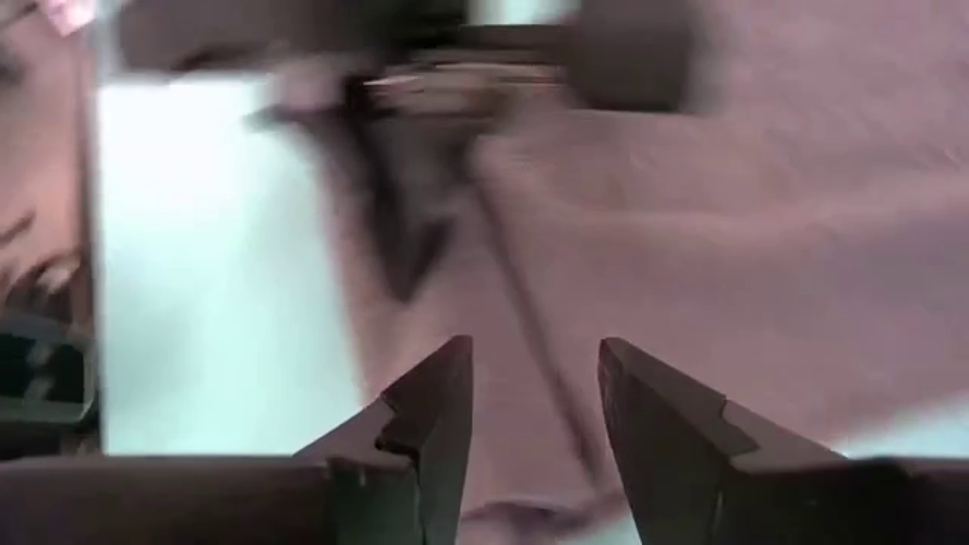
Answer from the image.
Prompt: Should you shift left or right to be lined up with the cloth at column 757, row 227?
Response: Right for the cloth at column 757, row 227.

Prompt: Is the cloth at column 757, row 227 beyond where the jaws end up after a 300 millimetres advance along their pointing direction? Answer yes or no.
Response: No

